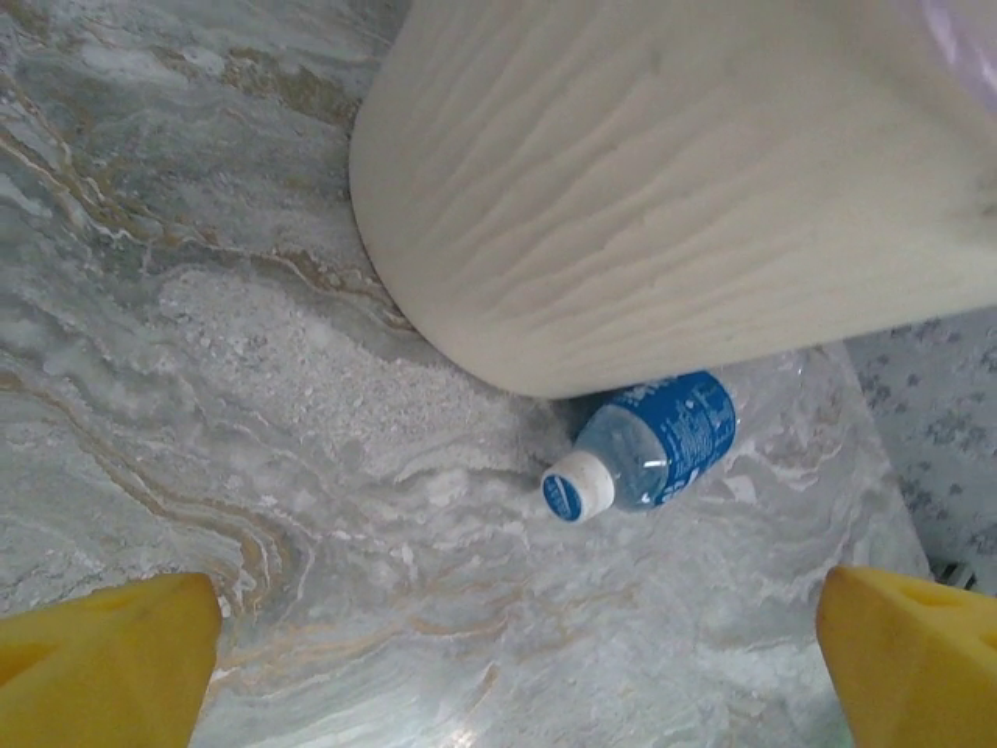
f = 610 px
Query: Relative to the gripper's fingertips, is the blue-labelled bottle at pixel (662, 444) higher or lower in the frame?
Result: higher
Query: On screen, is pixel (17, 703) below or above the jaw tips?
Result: below
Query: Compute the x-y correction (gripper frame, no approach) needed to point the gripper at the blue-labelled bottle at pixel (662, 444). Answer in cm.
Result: right 7.3cm and down 8.8cm
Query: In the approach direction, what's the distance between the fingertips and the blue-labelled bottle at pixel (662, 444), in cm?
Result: 18.7cm
